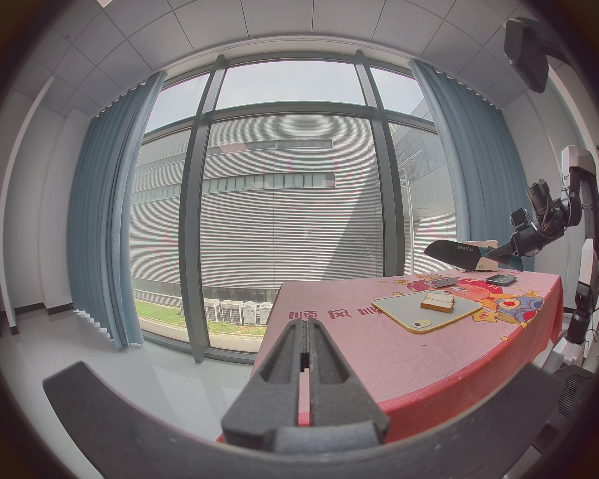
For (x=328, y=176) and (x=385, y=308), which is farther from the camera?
(x=328, y=176)

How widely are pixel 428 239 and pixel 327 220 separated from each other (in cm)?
88.2

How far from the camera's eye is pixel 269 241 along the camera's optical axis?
113.1cm

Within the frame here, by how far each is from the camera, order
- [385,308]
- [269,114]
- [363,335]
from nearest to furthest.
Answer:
[363,335] → [385,308] → [269,114]

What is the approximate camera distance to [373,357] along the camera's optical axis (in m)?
0.19

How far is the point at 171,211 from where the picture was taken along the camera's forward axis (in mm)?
1093

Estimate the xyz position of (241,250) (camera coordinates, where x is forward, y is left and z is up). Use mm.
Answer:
(1131, 413, -83)

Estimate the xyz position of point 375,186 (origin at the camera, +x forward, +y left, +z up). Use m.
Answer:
(1.137, -0.575, 0.399)

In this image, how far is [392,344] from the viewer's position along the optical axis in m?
0.22

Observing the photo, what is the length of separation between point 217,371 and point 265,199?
1.32 metres

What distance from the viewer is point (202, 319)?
1.08 meters

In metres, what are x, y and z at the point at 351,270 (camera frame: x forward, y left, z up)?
(1.134, -0.373, -0.232)

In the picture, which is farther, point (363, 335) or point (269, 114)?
point (269, 114)

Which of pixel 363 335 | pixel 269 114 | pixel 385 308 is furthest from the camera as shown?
pixel 269 114

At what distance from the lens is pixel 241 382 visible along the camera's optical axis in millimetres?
827

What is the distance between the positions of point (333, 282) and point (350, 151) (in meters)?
1.01

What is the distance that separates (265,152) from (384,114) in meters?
0.99

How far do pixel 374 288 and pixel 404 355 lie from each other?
0.38 meters

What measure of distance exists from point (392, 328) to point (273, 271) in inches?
37.11

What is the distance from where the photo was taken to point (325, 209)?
1.13 meters

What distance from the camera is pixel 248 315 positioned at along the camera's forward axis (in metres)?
1.14

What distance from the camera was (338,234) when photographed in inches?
44.63

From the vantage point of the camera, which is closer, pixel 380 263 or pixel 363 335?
pixel 363 335
